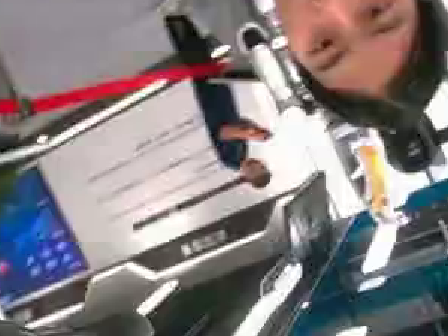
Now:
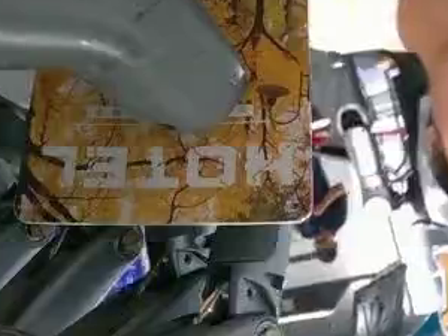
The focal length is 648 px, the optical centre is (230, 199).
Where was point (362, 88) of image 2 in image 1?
[256, 6]
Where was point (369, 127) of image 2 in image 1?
[270, 43]
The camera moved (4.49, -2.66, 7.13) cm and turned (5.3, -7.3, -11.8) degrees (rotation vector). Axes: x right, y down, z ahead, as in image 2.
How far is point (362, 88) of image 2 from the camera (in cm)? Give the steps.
Match in image 1: (256, 6)
Lens distortion: small
Without the rotation = (256, 6) rotated by (-5.3, 7.3, 11.8) degrees = (370, 84)
Parallax in x = 370 - 362 = 8 px, too small to triangulate
Depth ≈ 199.4 cm
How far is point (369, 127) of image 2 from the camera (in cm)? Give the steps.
Match in image 1: (270, 43)
Lens distortion: small
Without the rotation = (270, 43) rotated by (-5.3, 7.3, 11.8) degrees = (377, 122)
Parallax in x = 377 - 369 = 8 px, too small to triangulate
Depth ≈ 197.4 cm
